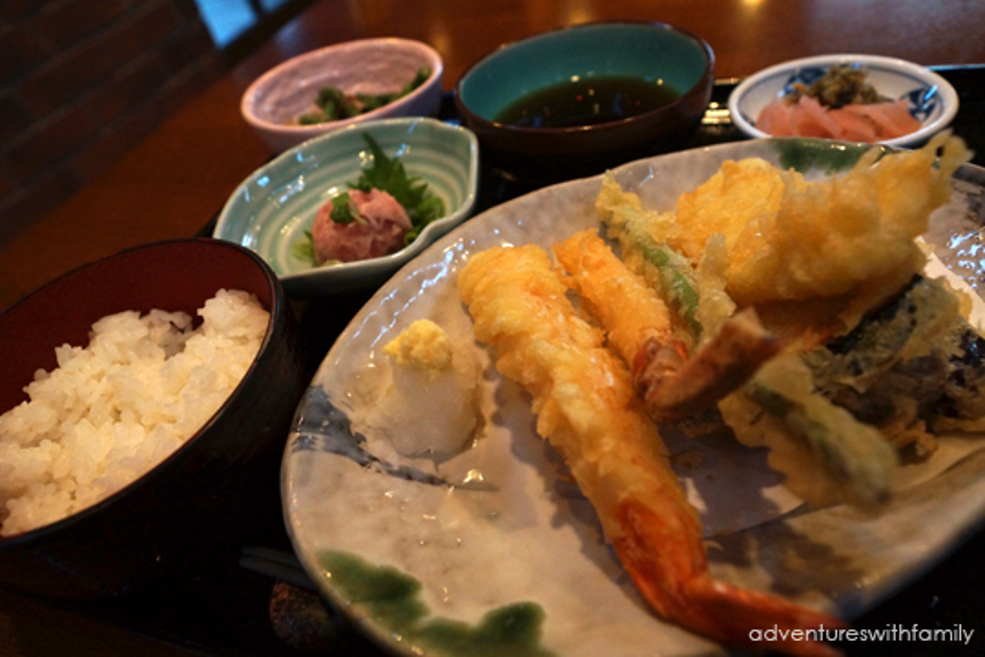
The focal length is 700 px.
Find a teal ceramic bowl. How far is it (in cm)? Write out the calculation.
Position in the image: (327, 177)
Edge pixels: (217, 238), (476, 150)
Size in the image = √((476 − 217)² + (238 − 150)²) = 274 px
Real size ≈ 12.7 cm
Depth = focal length × real size / size in the image = 700 × 12.7 / 274 = 32.4 cm
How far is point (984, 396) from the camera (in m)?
0.168
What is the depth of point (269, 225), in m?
0.321
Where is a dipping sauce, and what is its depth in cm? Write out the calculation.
Position in the image: (588, 103)
Edge pixels: (497, 115), (675, 90)
Size in the image = √((675 − 497)² + (115 − 90)²) = 180 px
Real size ≈ 8.7 cm
Depth = focal length × real size / size in the image = 700 × 8.7 / 180 = 33.8 cm
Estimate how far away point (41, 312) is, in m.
0.233
